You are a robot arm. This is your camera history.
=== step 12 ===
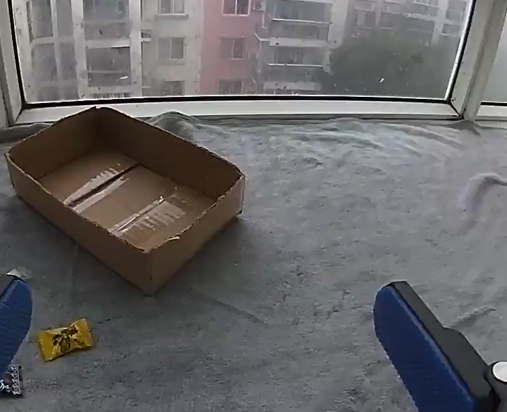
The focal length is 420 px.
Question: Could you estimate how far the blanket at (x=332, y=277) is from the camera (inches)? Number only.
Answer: 17.3

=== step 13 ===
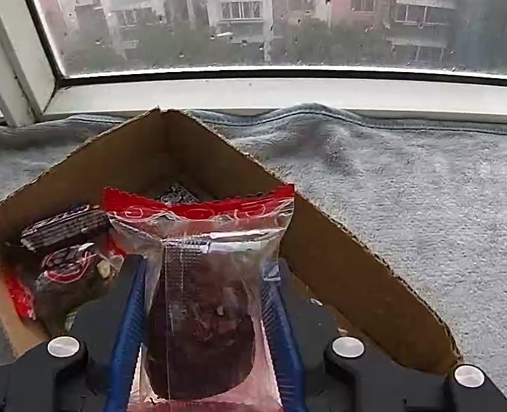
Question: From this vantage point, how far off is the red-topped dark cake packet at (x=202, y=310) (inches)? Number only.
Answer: 3.9

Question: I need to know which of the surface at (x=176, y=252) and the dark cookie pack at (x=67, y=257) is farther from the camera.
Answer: dark cookie pack at (x=67, y=257)

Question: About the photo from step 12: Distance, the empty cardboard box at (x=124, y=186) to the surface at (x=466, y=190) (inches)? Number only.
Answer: 20.2

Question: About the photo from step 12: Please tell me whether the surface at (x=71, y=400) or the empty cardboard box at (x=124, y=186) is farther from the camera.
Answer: empty cardboard box at (x=124, y=186)

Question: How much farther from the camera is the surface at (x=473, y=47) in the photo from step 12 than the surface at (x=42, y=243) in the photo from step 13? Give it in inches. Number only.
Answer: 18.3

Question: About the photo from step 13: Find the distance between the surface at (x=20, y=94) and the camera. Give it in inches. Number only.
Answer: 13.6

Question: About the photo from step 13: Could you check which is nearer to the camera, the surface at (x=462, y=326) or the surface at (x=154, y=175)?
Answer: surface at (x=462, y=326)

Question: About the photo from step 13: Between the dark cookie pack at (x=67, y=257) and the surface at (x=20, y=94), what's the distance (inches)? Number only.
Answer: 8.1

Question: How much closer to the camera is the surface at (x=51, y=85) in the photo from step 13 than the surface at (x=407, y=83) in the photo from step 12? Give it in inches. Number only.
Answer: 15.2

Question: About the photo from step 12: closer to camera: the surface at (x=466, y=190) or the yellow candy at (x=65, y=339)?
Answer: yellow candy at (x=65, y=339)

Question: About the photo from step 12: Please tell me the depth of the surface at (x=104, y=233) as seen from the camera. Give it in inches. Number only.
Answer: 14.5

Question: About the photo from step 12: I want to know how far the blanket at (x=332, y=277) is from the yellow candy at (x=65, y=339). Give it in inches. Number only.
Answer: 10.9

